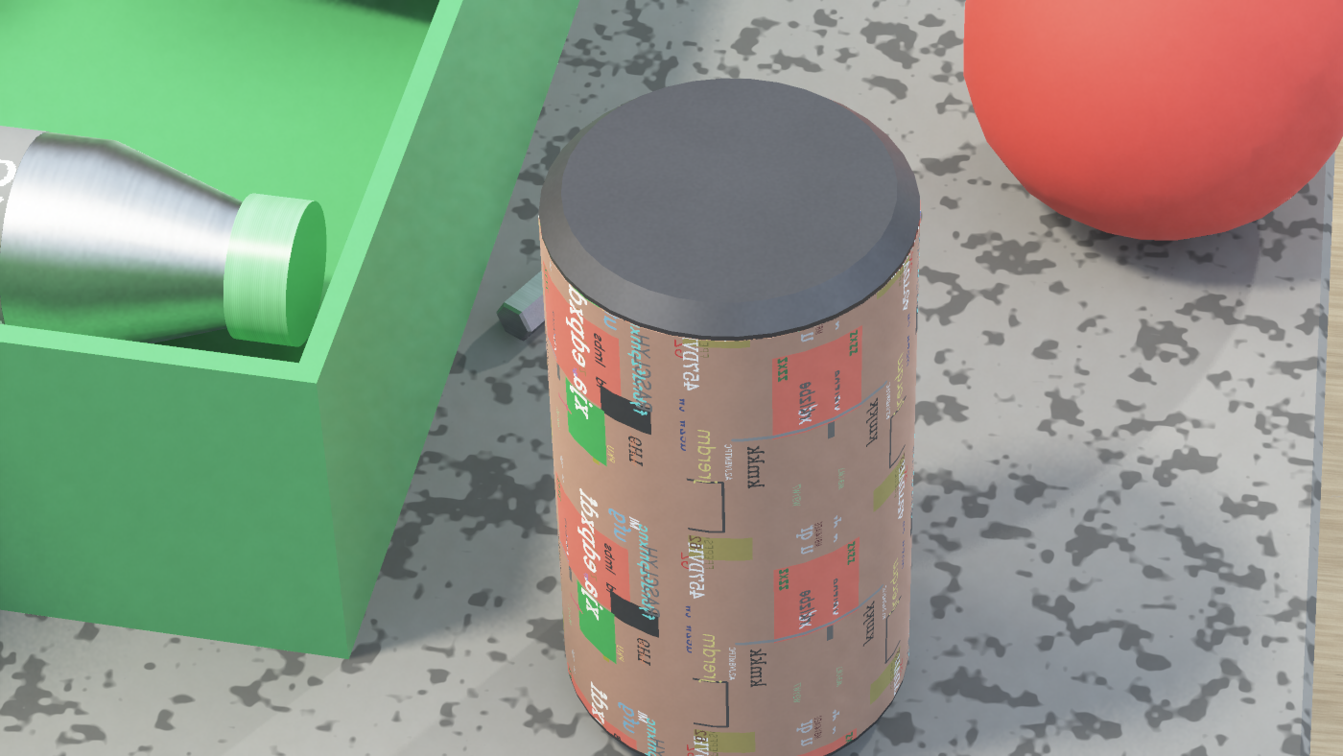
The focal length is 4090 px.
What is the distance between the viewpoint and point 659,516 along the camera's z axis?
2.356 ft

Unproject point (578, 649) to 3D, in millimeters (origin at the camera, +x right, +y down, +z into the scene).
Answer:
(-17, 51, 766)

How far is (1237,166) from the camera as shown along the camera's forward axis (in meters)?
0.83

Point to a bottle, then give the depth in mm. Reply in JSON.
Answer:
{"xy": [148, 248], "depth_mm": 821}

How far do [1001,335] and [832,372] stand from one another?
16.2cm

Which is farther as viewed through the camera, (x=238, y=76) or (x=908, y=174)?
(x=238, y=76)

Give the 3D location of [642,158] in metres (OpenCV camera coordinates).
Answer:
(-0.005, -0.038, 0.710)

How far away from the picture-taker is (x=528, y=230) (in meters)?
0.88

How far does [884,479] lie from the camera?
72.7cm

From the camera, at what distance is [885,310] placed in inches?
27.45

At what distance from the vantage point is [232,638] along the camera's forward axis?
2.608 feet

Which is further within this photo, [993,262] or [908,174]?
[993,262]

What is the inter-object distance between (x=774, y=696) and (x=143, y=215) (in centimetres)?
17.1

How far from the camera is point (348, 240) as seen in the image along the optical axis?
0.77 meters

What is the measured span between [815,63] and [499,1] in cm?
9.5

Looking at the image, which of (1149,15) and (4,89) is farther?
(4,89)

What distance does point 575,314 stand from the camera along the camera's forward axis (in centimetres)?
69.9

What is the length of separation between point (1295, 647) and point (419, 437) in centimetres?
18.0
